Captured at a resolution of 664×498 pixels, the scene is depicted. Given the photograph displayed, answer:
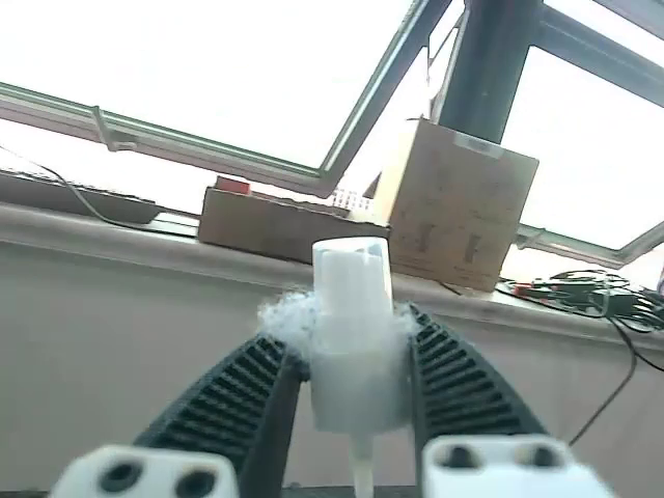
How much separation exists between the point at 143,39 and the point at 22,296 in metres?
0.409

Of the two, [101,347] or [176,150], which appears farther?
[176,150]

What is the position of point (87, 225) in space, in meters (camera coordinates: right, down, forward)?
(-0.221, -0.021, 0.427)

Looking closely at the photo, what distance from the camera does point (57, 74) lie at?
2.234ft

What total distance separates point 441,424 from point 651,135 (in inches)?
43.48

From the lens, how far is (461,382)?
9.8 centimetres

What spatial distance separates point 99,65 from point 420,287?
1.820 feet

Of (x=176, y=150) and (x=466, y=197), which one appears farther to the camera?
(x=176, y=150)

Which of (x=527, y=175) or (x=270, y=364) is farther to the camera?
(x=527, y=175)

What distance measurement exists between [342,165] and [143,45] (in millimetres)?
343

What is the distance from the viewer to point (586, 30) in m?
0.747

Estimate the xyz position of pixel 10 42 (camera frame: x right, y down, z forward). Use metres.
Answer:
(-0.440, -0.283, 0.640)

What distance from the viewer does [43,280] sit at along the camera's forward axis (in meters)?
0.435

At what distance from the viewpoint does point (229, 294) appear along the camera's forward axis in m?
0.501

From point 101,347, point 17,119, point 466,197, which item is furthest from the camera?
point 17,119

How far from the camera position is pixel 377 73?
72.0cm

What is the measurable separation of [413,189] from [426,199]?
2.3 centimetres

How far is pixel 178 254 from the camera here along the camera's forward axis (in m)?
0.447

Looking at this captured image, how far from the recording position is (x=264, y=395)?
103 millimetres

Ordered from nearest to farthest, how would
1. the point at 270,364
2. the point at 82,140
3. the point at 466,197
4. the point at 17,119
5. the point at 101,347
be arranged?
1. the point at 270,364
2. the point at 101,347
3. the point at 466,197
4. the point at 17,119
5. the point at 82,140

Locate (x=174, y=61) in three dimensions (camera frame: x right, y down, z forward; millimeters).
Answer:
(-230, -273, 690)

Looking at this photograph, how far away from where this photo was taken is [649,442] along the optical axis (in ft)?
2.582

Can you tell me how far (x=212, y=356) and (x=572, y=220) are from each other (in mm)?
943
